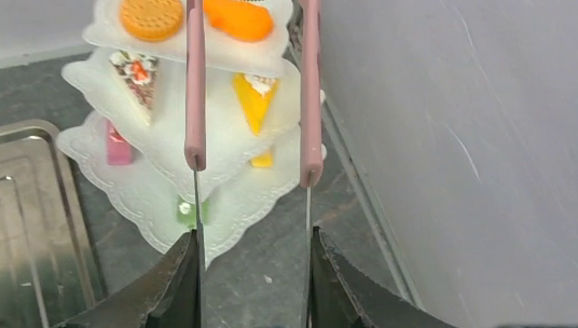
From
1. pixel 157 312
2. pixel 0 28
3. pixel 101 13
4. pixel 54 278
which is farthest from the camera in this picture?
pixel 0 28

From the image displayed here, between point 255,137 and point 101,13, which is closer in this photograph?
point 101,13

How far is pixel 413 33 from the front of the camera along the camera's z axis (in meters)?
0.510

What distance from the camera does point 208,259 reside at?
52.3 centimetres

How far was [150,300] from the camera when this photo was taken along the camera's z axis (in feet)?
0.286

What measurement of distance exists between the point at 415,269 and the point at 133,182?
1.210 feet

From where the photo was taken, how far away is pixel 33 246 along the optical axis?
0.509 m

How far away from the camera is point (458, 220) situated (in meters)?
0.509

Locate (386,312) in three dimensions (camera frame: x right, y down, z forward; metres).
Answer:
(0.018, 0.027, 0.084)

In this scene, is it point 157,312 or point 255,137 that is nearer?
point 157,312

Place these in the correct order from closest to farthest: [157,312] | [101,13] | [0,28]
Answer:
[157,312], [101,13], [0,28]

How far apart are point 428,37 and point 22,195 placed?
1.603 ft

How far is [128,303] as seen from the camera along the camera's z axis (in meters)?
0.085

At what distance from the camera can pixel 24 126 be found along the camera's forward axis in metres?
0.565

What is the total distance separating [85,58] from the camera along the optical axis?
634mm

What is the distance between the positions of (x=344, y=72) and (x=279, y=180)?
195 mm

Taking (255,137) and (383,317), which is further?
(255,137)

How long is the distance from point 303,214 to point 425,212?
14.7 centimetres

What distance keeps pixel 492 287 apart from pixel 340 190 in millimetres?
215

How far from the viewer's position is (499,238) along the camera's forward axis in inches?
17.99

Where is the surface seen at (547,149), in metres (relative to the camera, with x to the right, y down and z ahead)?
(0.206, -0.011, 0.385)

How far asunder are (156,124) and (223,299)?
215 mm

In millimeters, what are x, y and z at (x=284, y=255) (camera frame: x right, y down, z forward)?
(-6, 111, 562)
